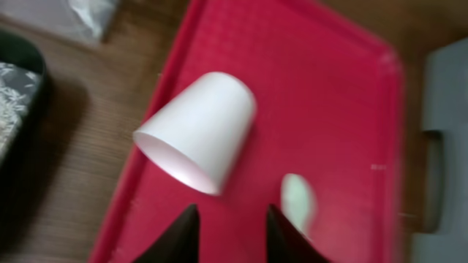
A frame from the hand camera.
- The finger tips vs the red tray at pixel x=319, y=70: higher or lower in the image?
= Lower
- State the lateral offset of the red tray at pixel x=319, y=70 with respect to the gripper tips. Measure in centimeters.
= right 11.0
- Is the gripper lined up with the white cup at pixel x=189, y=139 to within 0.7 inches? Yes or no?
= No
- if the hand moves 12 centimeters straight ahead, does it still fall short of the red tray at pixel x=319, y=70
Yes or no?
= Yes
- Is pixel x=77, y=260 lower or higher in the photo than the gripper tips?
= Lower
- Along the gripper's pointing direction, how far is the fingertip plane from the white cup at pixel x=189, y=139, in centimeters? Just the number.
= 6.8
